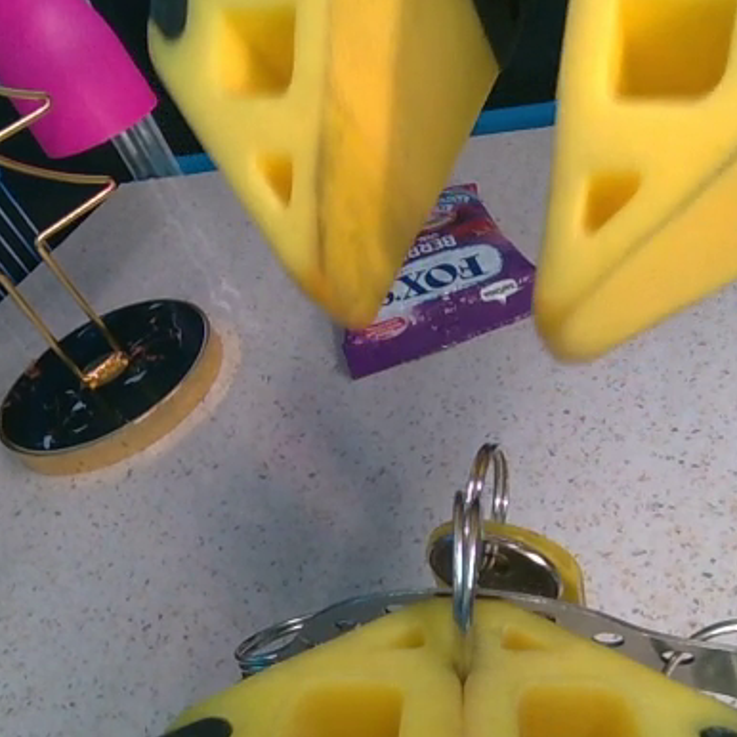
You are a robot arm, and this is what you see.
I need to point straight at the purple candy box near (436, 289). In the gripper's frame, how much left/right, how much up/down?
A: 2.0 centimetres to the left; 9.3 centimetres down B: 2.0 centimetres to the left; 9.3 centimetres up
A

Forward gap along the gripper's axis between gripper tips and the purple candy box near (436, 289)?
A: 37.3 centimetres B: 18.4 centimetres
A

